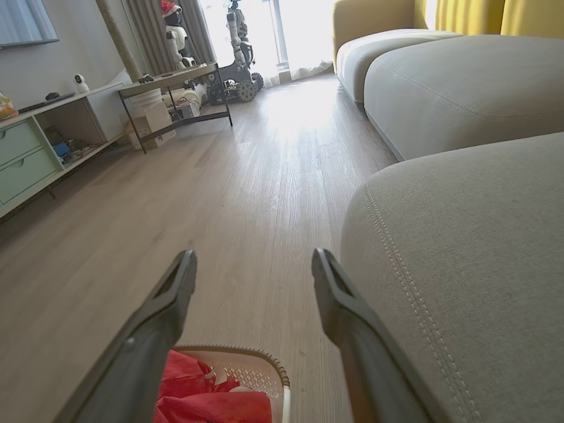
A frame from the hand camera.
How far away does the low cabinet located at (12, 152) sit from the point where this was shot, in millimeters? 1362 millimeters
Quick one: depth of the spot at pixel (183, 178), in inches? 63.7 inches
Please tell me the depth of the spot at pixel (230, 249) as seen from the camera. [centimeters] 96.0 centimeters
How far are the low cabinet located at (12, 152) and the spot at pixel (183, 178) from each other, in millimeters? 883 millimeters
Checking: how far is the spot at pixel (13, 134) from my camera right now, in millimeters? 1374 millimeters
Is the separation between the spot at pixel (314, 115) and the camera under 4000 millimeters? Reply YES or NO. YES
